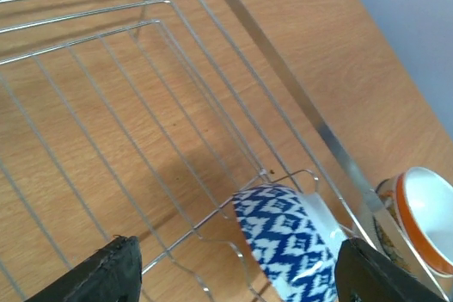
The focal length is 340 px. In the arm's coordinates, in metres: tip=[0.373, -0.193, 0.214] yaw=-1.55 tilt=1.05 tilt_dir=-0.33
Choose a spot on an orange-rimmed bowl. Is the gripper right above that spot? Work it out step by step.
Orange-rimmed bowl: at (441, 221)
Where the gripper would land: (98, 292)
Gap right in the image ≈ 0.352 m
Gap up in the image ≈ 0.089 m
Image right, in the arm's axes = (cos(yaw), sin(yaw)) = (cos(-1.55), sin(-1.55)) = (0.021, -1.000)
Image up, in the arm's axes = (-sin(yaw), cos(yaw)) = (1.000, 0.021)
Move = gap right · image right + gap up · image up = 0.352 · (0.021, -1.000) + 0.089 · (1.000, 0.021) = (0.096, -0.350) m
Goal = tip + move = (0.373, -0.193) + (0.096, -0.350) = (0.469, -0.543) m
Distance to move = √(0.096² + (-0.350)²) = 0.363 m
Lined up (within 0.02 m)? 0.363 ≥ 0.02, so no
